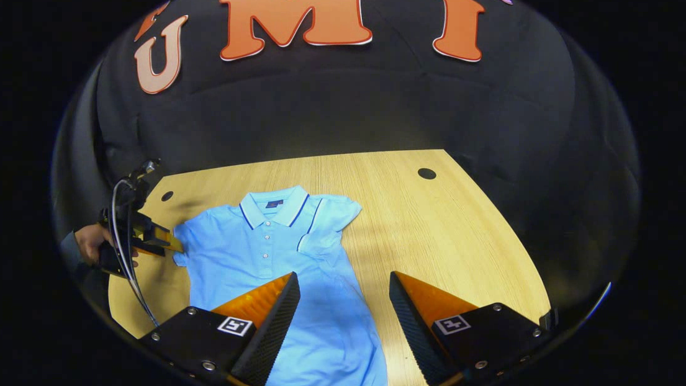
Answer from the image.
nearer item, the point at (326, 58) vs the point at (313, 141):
The point at (326, 58)
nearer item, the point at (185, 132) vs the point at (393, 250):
The point at (393, 250)
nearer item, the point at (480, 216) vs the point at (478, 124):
The point at (480, 216)
